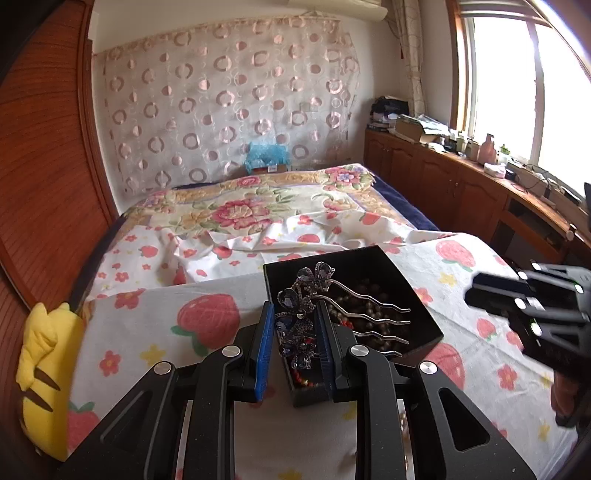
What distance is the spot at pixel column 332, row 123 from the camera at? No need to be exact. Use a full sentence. The spot at pixel column 332, row 123 appears at a camera distance of 1.8m.
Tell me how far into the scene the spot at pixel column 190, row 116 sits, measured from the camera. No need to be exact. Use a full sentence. The camera is separated from the spot at pixel column 190, row 116 by 1.5m.
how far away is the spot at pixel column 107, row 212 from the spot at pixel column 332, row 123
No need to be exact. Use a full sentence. From the spot at pixel column 332, row 123 to the spot at pixel column 107, row 212 it is 1.9m.
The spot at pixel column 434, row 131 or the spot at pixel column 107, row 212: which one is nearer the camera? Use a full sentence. The spot at pixel column 434, row 131 and the spot at pixel column 107, row 212 differ in depth, and the closer of them is the spot at pixel column 107, row 212.
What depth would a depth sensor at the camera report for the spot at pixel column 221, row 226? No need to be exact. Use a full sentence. The camera depth at the spot at pixel column 221, row 226 is 0.9m.
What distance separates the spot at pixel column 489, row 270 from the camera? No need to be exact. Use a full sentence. The distance from the camera to the spot at pixel column 489, row 270 comes out to 0.3m.
